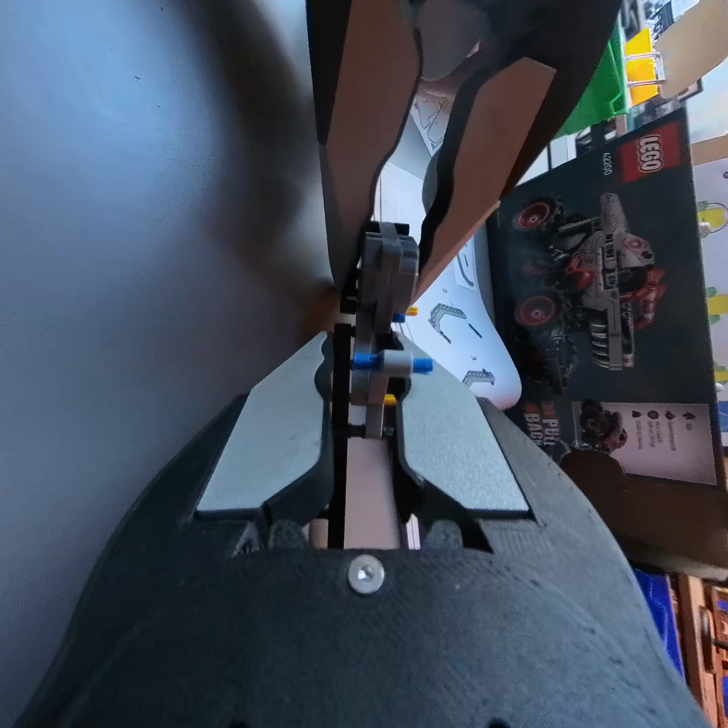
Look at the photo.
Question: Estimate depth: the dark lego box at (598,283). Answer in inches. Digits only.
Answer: 9.6

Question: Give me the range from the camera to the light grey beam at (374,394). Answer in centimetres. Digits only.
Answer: 12.7

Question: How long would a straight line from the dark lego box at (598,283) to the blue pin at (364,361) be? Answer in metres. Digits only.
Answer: 0.248

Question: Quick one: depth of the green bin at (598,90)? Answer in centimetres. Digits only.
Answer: 29.3

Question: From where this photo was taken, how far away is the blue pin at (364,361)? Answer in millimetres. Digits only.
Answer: 93

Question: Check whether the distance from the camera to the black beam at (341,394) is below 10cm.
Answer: no

